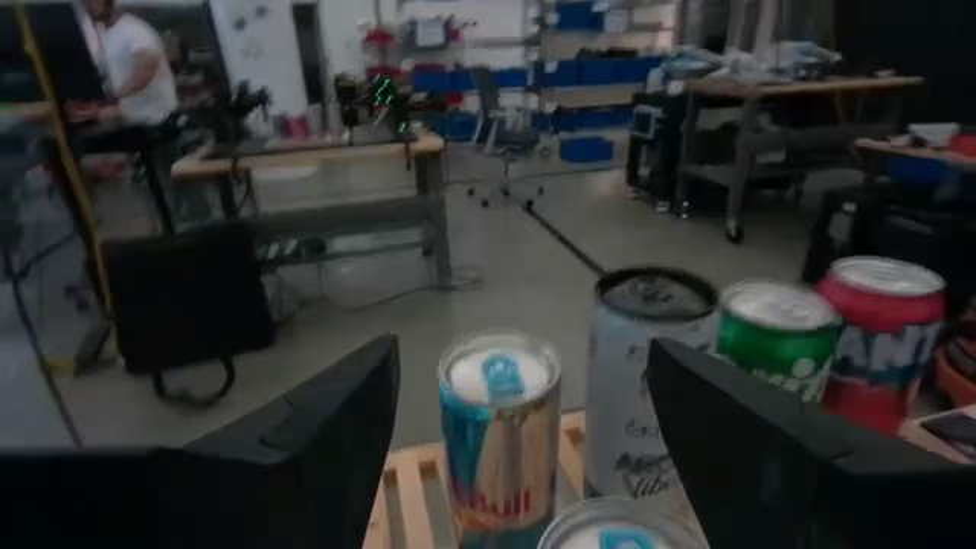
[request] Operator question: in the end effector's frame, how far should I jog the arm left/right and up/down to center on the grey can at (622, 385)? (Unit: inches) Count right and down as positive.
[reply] (1.9, 2.4)
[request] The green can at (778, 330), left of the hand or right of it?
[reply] right
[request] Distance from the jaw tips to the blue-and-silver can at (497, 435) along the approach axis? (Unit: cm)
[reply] 6.4
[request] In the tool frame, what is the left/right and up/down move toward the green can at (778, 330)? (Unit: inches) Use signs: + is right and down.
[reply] (5.4, 2.2)
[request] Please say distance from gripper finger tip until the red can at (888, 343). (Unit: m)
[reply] 0.287
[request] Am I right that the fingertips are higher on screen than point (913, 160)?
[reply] No
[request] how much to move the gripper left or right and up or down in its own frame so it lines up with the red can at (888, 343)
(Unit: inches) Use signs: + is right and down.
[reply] (8.8, 3.1)
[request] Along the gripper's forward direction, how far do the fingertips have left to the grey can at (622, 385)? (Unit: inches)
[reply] 3.6
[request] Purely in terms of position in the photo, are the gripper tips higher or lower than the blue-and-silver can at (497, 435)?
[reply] Higher
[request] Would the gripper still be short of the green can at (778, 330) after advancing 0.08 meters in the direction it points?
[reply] Yes
